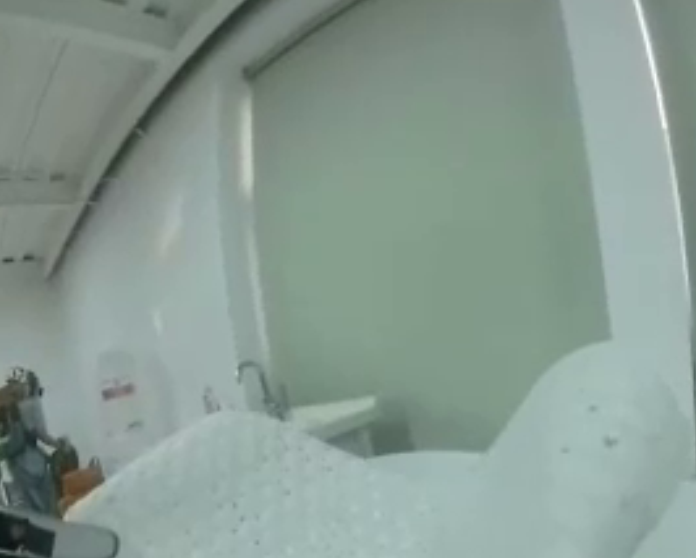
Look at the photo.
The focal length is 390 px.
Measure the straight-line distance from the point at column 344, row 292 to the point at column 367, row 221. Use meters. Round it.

0.29 meters

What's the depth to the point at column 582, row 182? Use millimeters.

1094 millimeters

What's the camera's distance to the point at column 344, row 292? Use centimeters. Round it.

172 centimeters

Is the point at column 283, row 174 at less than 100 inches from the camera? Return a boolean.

true

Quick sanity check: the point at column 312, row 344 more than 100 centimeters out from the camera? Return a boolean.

true

